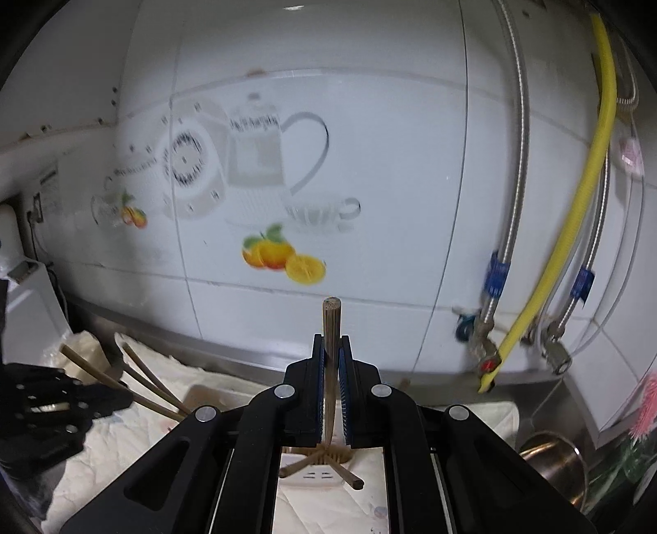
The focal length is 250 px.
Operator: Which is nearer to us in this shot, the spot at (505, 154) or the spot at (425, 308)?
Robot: The spot at (505, 154)
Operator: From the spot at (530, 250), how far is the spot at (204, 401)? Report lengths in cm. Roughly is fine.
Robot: 43 centimetres
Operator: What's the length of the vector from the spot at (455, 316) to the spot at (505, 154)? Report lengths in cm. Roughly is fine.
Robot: 20 centimetres
